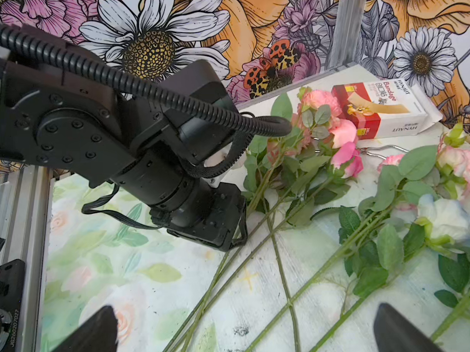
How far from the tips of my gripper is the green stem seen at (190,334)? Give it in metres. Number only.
0.262
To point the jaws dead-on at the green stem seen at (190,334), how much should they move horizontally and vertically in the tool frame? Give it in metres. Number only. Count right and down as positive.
[-0.066, 0.217]
